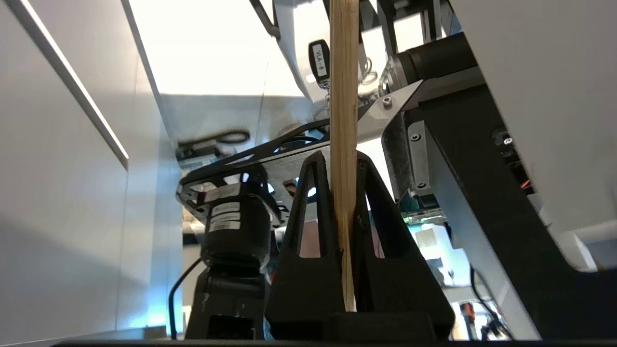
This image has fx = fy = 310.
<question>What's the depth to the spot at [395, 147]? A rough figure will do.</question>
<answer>33 centimetres</answer>
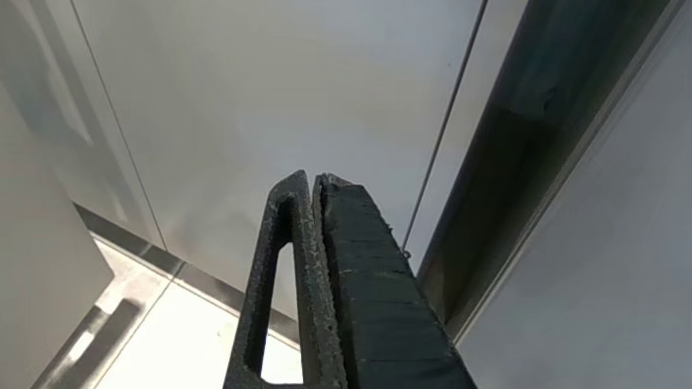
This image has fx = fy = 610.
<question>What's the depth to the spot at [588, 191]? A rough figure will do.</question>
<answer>25 centimetres</answer>
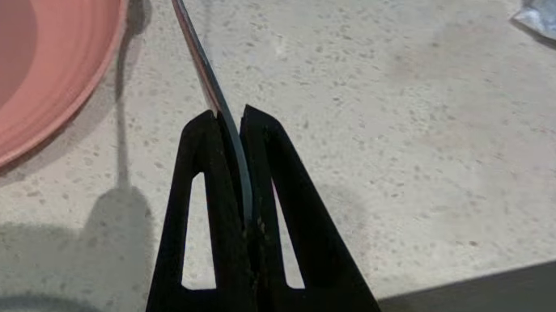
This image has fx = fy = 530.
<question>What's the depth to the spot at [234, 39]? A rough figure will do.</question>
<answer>30 centimetres</answer>
